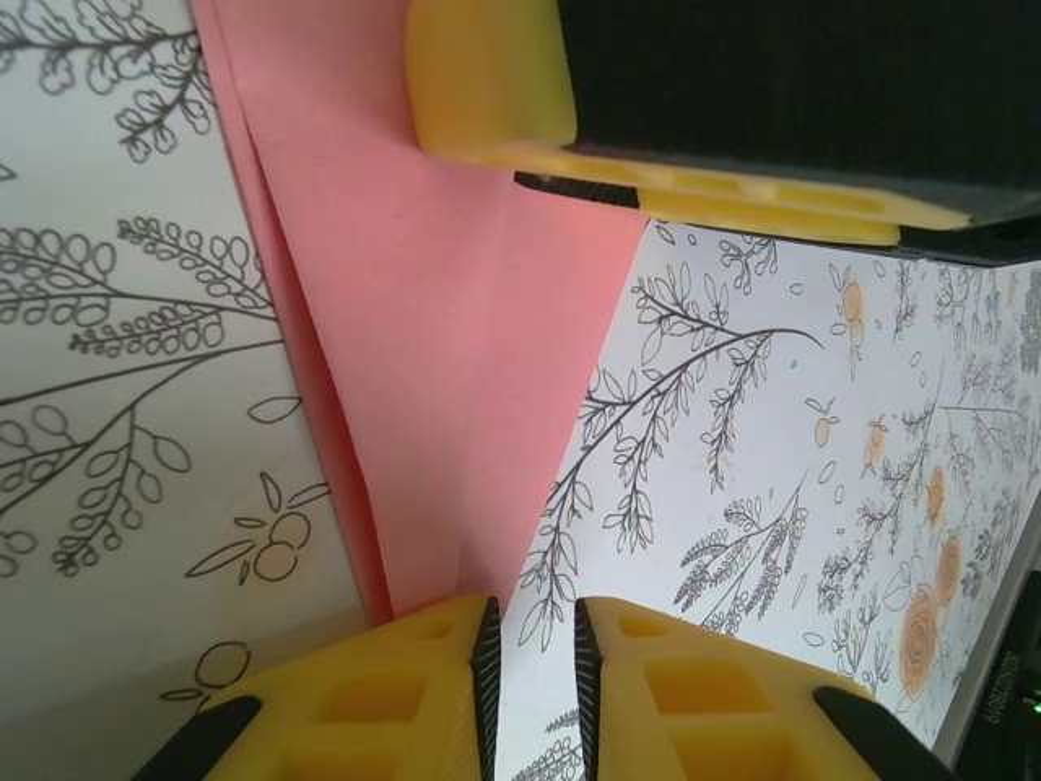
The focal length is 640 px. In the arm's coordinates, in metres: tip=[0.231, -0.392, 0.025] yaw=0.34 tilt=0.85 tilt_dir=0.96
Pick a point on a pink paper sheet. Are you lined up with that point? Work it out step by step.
Pink paper sheet: pixel (461, 288)
Spot straight below the gripper: (496, 607)
Gap right in the picture ≈ -0.008 m
Gap up in the picture ≈ 0.049 m
Picture right, in the arm's axes = (cos(yaw), sin(yaw)) = (cos(0.34), sin(0.34)) = (0.943, 0.333)
Picture up, in the arm's axes = (-sin(yaw), cos(yaw)) = (-0.333, 0.943)
Move = gap right × picture right + gap up × picture up = -0.008 × (0.943, 0.333) + 0.049 × (-0.333, 0.943) = (-0.024, 0.044) m
New position = tip + move = (0.231, -0.392) + (-0.024, 0.044) = (0.207, -0.348) m
Distance to move = √((-0.024)² + 0.044²) = 0.050 m
Lined up (within 0.02 m)? 0.050 ≥ 0.02, so no
